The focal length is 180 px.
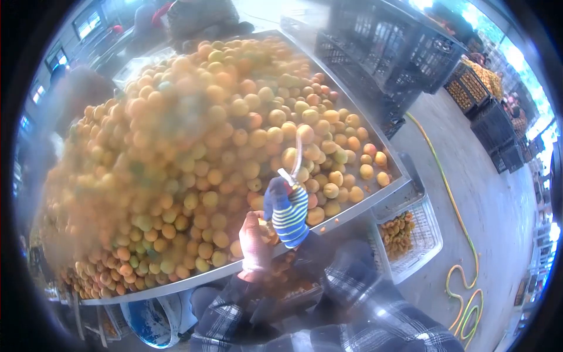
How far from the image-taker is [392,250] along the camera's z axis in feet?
2.424

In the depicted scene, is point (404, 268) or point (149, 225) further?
point (404, 268)

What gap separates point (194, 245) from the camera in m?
0.416

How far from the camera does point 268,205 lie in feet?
1.002

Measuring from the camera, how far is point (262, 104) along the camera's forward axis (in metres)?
0.431

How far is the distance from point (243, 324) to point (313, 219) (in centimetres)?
31.1

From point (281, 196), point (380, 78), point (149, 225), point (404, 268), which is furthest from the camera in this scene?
point (404, 268)

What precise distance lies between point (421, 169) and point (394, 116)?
54.5 centimetres

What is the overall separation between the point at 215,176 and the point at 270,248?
0.750 ft

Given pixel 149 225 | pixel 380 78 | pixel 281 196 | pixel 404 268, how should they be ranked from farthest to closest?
pixel 404 268, pixel 380 78, pixel 149 225, pixel 281 196

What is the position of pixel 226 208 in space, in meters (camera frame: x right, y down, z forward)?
(-0.163, 0.068, 0.445)

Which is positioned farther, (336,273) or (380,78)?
(380,78)

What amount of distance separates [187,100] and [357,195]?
50.5 cm

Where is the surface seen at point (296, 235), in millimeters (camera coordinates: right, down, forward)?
(13, 92, 302)

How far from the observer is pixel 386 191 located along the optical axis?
0.460m

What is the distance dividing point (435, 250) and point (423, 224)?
15.5 cm

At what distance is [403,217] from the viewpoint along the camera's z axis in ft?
2.451

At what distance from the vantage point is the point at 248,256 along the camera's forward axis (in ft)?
1.077

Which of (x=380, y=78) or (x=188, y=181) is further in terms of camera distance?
(x=380, y=78)

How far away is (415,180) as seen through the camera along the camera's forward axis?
0.687 metres

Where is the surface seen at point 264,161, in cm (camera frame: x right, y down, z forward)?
(-6.0, -4.9, 43.3)

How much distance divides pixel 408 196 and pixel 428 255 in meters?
0.298

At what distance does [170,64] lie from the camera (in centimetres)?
37.0
